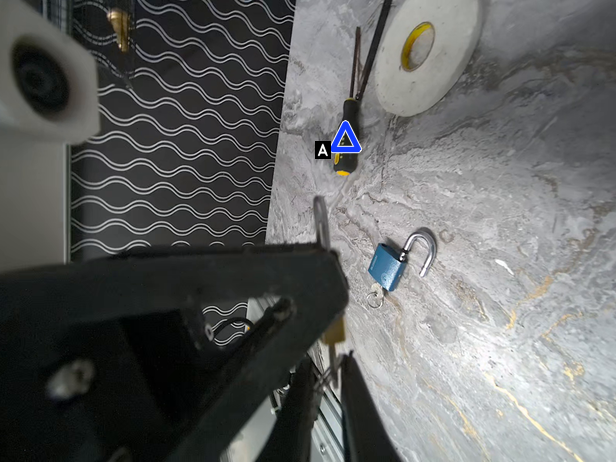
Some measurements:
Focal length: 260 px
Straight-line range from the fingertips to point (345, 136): 11.2 in.
